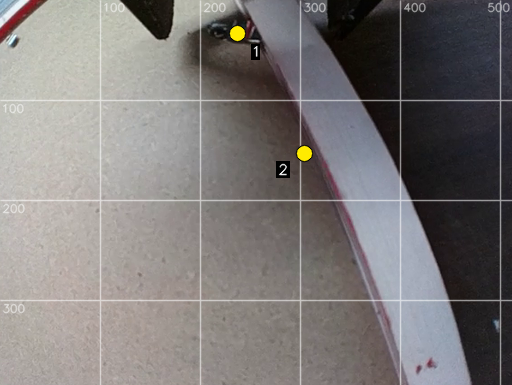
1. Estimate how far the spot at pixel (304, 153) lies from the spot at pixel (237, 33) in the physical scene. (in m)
0.052 metres
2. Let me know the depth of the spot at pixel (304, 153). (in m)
0.090 metres
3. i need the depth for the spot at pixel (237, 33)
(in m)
0.100 metres
